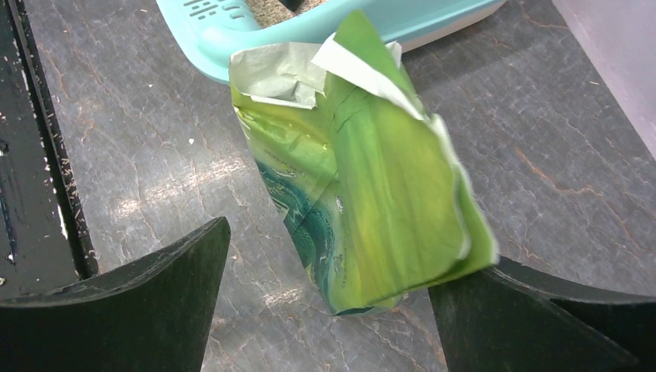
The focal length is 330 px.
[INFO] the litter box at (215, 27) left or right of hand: left
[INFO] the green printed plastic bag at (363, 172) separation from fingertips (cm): 3.2
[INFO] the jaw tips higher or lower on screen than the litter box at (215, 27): lower
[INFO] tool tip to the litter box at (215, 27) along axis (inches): 9.7
